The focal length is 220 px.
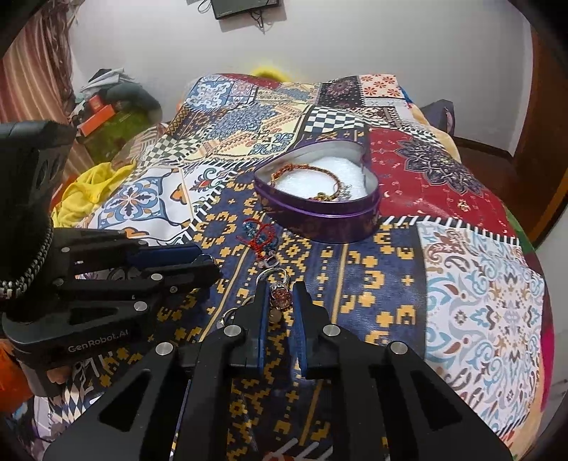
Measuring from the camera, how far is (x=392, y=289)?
0.109 m

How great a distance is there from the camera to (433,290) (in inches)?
3.82

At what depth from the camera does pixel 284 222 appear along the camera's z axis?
0.165m

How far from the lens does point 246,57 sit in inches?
41.07

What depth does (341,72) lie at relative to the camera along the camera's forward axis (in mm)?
1030

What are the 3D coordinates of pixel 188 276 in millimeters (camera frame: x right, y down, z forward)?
(-55, 26, 128)

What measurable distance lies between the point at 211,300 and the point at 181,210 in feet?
0.410

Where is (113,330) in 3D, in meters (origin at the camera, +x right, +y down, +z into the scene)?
(-0.070, 0.041, 0.068)

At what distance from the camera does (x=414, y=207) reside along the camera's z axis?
5.89 inches

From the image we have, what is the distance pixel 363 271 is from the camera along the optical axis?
0.401 feet

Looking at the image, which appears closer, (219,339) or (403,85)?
(219,339)

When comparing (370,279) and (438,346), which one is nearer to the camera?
(438,346)

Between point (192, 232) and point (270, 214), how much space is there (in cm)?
7.4

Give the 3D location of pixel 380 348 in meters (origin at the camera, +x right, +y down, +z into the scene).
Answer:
(0.038, 0.042, 0.067)

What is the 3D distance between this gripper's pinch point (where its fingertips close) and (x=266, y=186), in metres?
0.077

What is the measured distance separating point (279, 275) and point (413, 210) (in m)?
0.115

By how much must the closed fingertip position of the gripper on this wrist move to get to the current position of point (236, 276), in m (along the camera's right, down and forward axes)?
(-0.029, -0.008, 0.020)

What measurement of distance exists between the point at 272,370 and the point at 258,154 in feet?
0.785

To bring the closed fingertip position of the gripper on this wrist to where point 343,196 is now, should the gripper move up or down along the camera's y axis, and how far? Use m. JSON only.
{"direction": "up", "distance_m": 0.064}

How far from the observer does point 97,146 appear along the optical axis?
3.662 ft

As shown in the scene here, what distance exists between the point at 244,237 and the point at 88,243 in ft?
0.415

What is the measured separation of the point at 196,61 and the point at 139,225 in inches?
59.88

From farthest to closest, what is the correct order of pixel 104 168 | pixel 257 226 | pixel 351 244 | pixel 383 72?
pixel 383 72 > pixel 104 168 > pixel 257 226 > pixel 351 244

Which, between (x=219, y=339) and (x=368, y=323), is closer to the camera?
(x=219, y=339)

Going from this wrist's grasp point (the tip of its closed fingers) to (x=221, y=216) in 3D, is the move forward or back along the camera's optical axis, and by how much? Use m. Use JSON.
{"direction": "forward", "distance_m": 0.069}

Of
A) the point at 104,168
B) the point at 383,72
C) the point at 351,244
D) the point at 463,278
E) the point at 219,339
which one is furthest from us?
the point at 383,72

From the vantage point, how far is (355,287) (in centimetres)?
11.8
